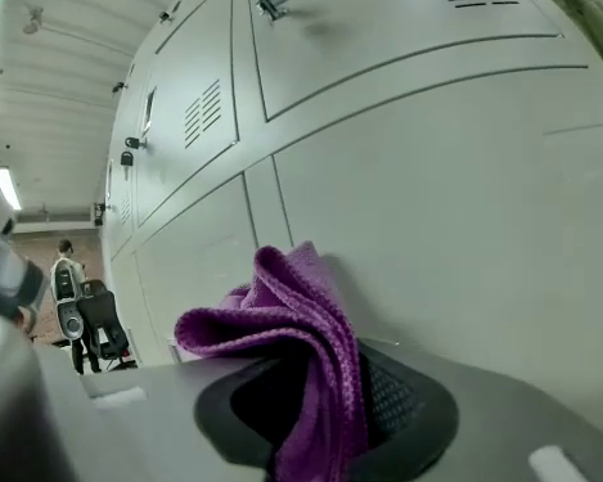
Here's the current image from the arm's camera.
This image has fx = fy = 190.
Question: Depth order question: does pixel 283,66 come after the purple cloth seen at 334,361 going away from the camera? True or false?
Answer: True.

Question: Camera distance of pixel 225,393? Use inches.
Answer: Depth: 2.1 in.

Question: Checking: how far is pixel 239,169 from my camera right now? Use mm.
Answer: About 157 mm from the camera.

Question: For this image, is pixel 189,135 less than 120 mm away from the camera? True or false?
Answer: False.

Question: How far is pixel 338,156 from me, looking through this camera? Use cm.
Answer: Around 11.5 cm.

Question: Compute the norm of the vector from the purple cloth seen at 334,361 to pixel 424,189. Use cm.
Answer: I'd say 9.8 cm.

